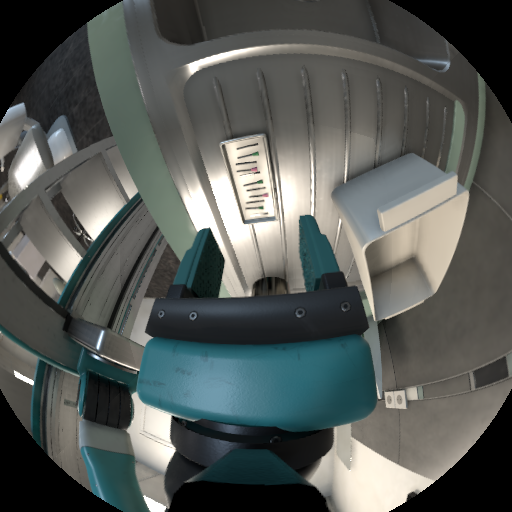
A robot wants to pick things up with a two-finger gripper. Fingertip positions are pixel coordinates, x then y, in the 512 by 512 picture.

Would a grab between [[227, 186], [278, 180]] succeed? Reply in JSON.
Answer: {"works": true}

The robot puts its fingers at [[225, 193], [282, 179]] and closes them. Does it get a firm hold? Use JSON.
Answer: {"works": true}

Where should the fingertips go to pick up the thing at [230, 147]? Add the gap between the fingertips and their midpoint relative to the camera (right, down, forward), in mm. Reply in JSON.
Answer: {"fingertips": [[223, 187], [282, 177]], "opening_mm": 73, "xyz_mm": [-4, -89, 197]}

